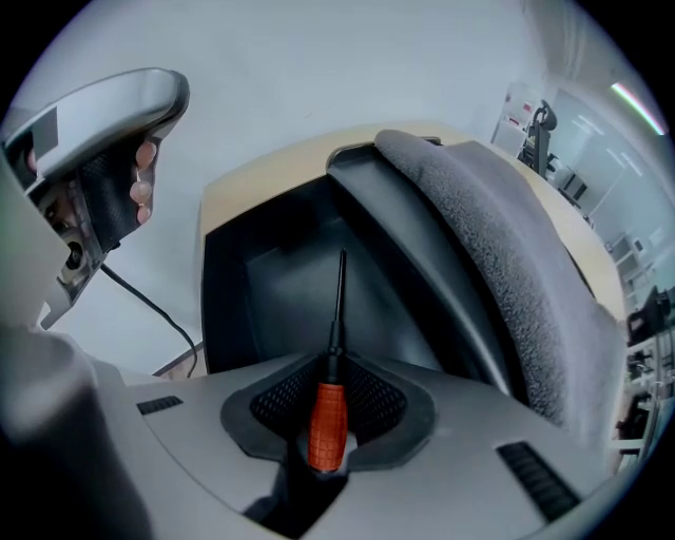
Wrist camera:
- range delta point 285,189 minus the screwdriver at 329,419: 169 millimeters
- camera depth of point 249,270: 163 millimeters
- point 189,287 vs point 281,186 nearer: point 281,186
- viewer distance to point 315,147: 337 millimeters
- further back: point 354,400 or point 331,176: point 331,176
